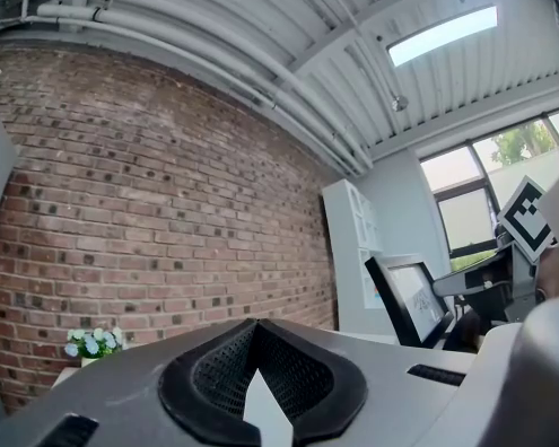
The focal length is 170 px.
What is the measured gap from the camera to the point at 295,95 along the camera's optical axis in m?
1.37

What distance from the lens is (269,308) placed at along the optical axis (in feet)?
3.03

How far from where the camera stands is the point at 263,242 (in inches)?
40.70

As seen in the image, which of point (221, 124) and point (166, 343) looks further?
point (221, 124)

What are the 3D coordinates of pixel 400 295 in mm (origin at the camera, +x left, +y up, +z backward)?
(-117, -65, -141)

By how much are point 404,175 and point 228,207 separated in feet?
8.04

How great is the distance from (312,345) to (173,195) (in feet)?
2.71

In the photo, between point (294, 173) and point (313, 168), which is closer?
point (294, 173)

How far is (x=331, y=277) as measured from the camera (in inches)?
60.14

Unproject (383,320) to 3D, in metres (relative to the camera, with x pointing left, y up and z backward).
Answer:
(-0.811, -0.706, -1.114)

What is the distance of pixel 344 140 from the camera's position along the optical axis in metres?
1.93

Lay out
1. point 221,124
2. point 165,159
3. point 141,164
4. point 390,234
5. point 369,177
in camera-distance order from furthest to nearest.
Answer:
point 369,177
point 390,234
point 221,124
point 165,159
point 141,164

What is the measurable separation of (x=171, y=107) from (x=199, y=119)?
18.6cm

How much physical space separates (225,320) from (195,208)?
56.5 centimetres

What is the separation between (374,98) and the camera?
1685mm

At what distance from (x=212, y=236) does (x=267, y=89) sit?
4.013ft

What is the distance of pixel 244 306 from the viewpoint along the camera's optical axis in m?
0.81

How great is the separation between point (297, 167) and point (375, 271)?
60.88 inches

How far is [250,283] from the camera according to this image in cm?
87.8

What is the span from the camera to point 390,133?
2236 millimetres

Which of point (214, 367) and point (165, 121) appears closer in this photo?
point (214, 367)

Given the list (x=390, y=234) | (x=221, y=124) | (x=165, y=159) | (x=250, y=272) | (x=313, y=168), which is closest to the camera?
(x=165, y=159)

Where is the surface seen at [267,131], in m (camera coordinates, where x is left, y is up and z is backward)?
(0.090, 0.806, -1.414)
